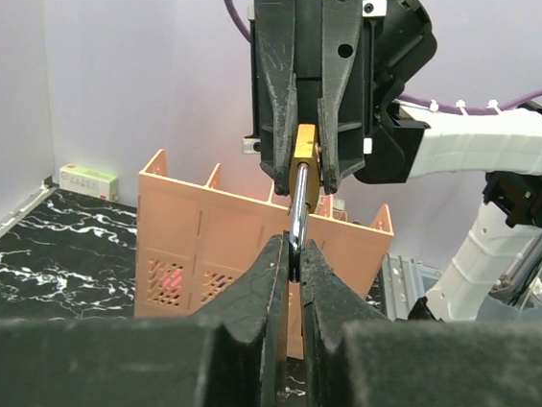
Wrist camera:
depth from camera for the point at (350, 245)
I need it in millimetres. 530mm.
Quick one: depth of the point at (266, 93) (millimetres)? 228mm.
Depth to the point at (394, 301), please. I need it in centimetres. 81.1cm.
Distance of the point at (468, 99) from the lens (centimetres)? 71.7cm.
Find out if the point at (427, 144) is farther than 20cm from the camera Yep.
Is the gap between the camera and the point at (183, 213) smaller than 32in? Yep.
